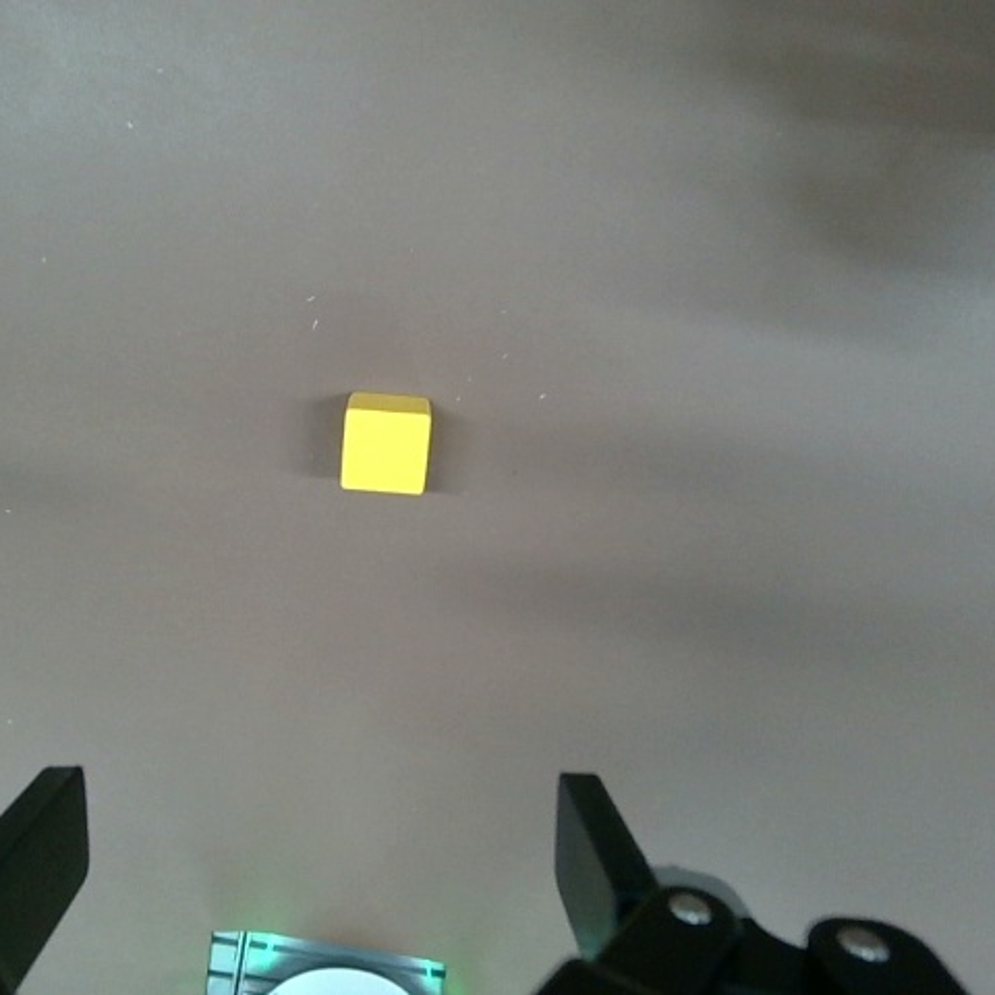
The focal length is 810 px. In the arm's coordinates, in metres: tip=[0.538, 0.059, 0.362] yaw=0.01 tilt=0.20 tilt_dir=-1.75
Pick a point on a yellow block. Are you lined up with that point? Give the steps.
Yellow block: at (388, 425)
Where the gripper would land: (378, 437)
Gap right in the image ≈ 0.006 m
Gap up in the image ≈ 0.007 m
Image right, in the arm's axes = (cos(yaw), sin(yaw)) = (cos(0.01), sin(0.01)) = (1.000, 0.010)
Image up, in the arm's axes = (-sin(yaw), cos(yaw)) = (-0.010, 1.000)
Move = gap right · image right + gap up · image up = 0.006 · (1.000, 0.010) + 0.007 · (-0.010, 1.000) = (0.006, 0.007) m
Target = tip + move = (0.538, 0.059) + (0.006, 0.007) = (0.544, 0.066) m
Distance to move = √(0.006² + 0.007²) = 0.009 m
Lined up (within 0.02 m)? 0.009 < 0.02, so yes
